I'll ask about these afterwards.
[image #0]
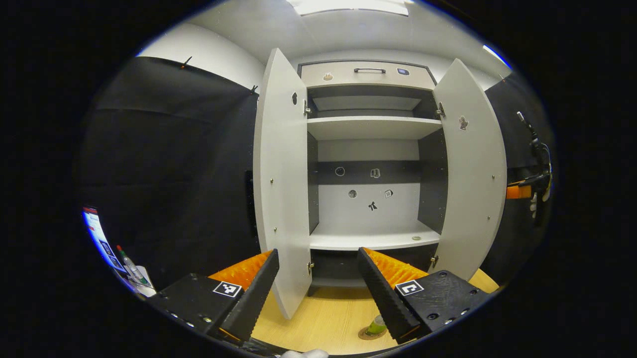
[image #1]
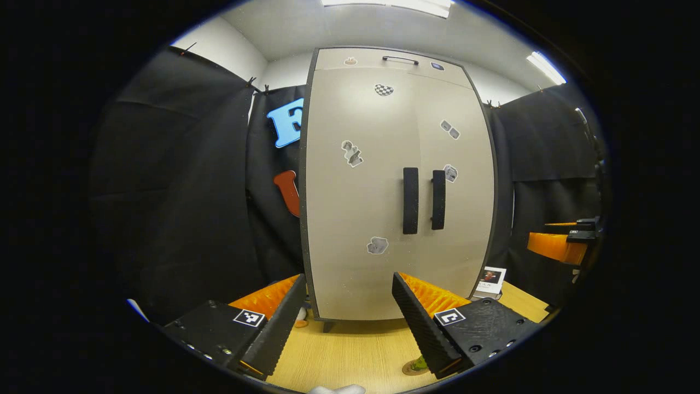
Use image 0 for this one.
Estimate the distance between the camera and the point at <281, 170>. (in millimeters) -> 295 millimetres
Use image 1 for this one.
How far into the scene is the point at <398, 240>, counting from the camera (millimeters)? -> 363 millimetres
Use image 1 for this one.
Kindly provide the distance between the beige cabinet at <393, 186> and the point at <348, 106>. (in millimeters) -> 219 millimetres
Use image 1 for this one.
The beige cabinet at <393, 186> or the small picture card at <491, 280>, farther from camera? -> The small picture card
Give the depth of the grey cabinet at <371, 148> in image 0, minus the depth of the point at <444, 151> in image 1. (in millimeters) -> 322 millimetres
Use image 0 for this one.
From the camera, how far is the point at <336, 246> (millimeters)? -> 470 millimetres
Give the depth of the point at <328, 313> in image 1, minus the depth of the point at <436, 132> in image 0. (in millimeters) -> -65 millimetres
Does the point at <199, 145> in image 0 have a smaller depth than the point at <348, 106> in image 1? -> No
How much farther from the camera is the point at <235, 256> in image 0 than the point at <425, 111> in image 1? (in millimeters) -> 443 millimetres
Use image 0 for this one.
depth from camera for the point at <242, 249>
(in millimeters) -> 843 millimetres
